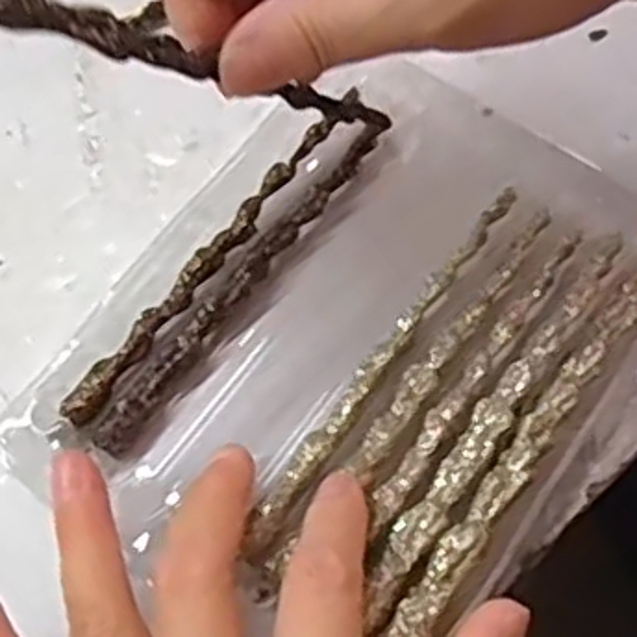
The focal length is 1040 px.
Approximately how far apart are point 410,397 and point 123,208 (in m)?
0.119

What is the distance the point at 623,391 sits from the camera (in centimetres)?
33.2

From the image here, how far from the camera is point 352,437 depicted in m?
0.319

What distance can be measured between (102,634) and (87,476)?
43 millimetres

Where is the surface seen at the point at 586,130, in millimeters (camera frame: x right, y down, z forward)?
(96, -68, 374)

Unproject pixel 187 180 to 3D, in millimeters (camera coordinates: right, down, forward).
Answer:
(-46, -48, 360)

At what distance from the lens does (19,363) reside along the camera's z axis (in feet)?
1.084

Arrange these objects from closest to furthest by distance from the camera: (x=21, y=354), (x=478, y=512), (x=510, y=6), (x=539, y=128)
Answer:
(x=510, y=6), (x=478, y=512), (x=21, y=354), (x=539, y=128)

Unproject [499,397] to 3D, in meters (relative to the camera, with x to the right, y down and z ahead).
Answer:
(0.053, 0.023, 0.310)

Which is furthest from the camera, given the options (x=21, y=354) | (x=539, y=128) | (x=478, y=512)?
(x=539, y=128)

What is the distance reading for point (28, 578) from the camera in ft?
0.998

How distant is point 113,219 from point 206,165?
0.123 feet

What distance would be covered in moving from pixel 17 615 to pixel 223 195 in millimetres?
149

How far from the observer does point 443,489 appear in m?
0.298

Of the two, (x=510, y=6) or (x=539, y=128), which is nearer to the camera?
(x=510, y=6)

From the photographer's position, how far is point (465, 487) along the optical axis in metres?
0.297

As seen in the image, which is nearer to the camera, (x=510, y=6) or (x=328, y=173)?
(x=510, y=6)

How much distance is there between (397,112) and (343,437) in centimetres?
12.3

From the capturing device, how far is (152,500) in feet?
1.031

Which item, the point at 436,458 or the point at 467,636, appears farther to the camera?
the point at 436,458

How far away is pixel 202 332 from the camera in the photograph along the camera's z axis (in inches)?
12.89

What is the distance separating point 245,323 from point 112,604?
0.341 ft

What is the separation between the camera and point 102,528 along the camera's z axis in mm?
280
